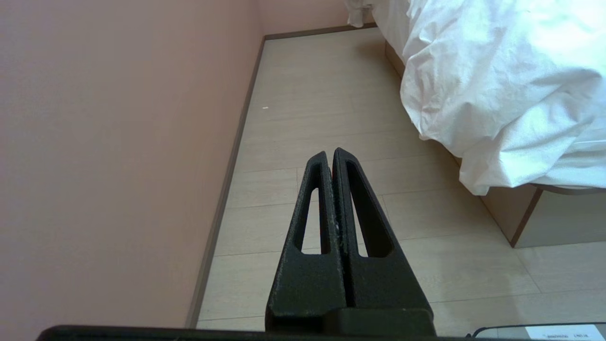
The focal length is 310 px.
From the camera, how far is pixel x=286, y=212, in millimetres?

1054 mm

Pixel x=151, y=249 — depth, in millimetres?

638 mm

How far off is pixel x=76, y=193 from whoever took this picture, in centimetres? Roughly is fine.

45 cm

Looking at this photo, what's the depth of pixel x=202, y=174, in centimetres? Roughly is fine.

95 cm

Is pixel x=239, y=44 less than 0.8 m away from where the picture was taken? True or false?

false

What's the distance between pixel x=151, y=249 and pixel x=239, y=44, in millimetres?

1272 mm

